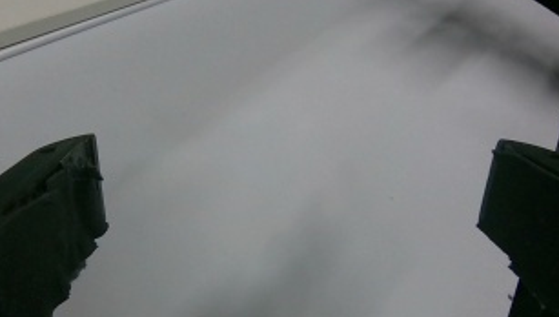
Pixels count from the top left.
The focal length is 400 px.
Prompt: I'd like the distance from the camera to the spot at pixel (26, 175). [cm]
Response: The camera sees the spot at pixel (26, 175) at a depth of 6.4 cm.

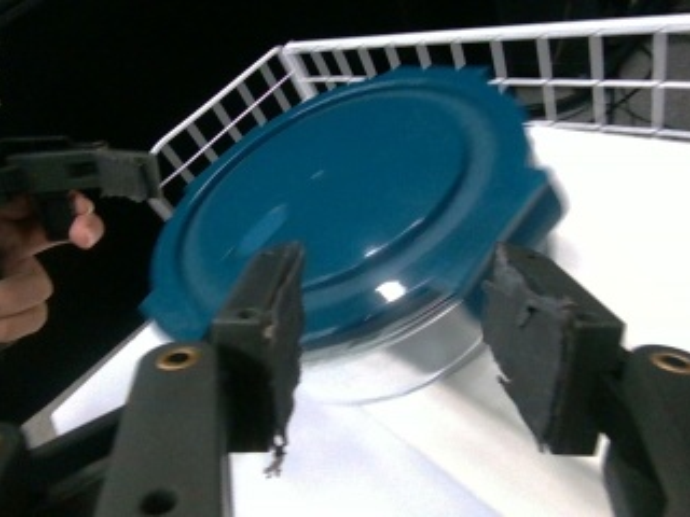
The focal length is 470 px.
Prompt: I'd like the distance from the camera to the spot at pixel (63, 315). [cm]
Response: The camera sees the spot at pixel (63, 315) at a depth of 127.3 cm.

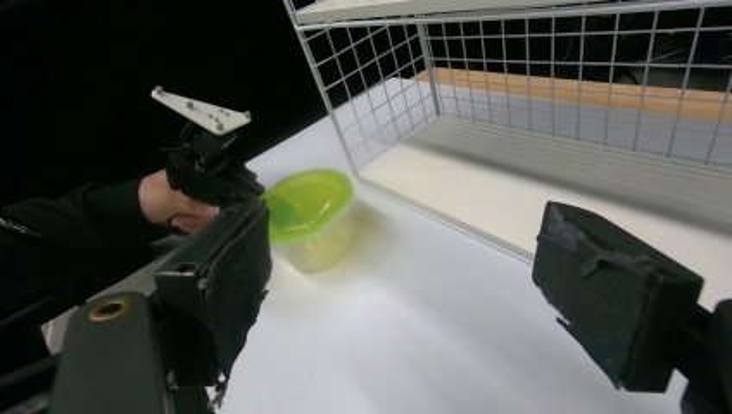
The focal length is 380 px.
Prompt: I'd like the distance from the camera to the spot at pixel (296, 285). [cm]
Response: The camera sees the spot at pixel (296, 285) at a depth of 35.5 cm.

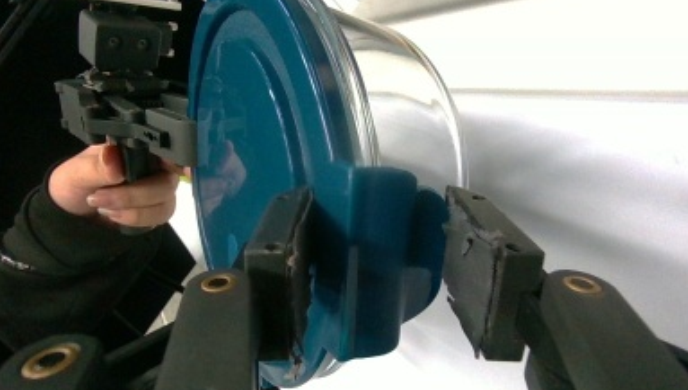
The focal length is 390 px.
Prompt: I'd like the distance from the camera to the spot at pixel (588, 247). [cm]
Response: The camera sees the spot at pixel (588, 247) at a depth of 18.7 cm.

